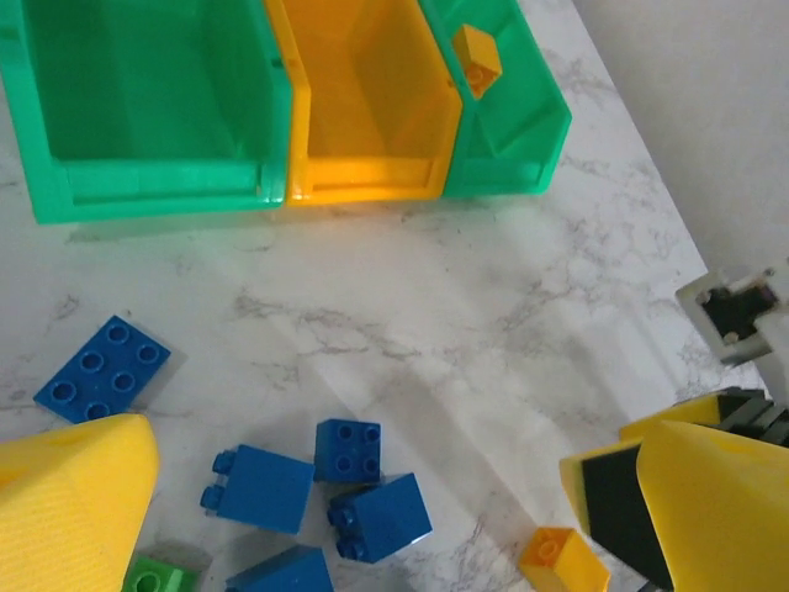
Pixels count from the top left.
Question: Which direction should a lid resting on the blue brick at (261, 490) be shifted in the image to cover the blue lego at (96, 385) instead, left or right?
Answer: left

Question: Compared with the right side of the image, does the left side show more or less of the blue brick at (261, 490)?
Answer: more

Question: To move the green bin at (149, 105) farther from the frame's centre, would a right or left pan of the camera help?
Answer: right

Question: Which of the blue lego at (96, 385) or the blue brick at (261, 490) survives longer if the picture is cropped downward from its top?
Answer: the blue brick

